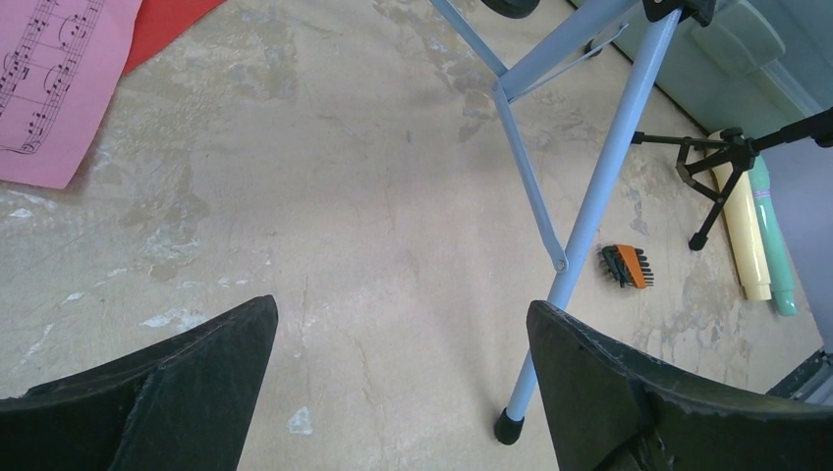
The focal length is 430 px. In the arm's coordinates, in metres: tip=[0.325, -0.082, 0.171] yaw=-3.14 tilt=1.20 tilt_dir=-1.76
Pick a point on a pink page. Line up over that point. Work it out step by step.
Pink page: at (65, 36)
Going straight down, the gripper lands at: (303, 340)
Offset right in the image ≈ -0.163 m
Offset up in the image ≈ 0.171 m
Image right, in the arm's axes = (cos(yaw), sin(yaw)) = (cos(-3.14), sin(-3.14)) = (-1.000, -0.002)
Image up, in the arm's axes = (-sin(yaw), cos(yaw)) = (0.002, -1.000)
Move = offset right * image right + offset up * image up = -0.163 * (-1.000, -0.002) + 0.171 * (0.002, -1.000) = (0.163, -0.171) m
New position = tip + move = (0.325, -0.082) + (0.163, -0.171) = (0.488, -0.253) m
Distance to move = sqrt(0.163^2 + (-0.171)^2) = 0.236 m
Lined up to begin with (within 0.02 m)? 0.236 >= 0.02, so no
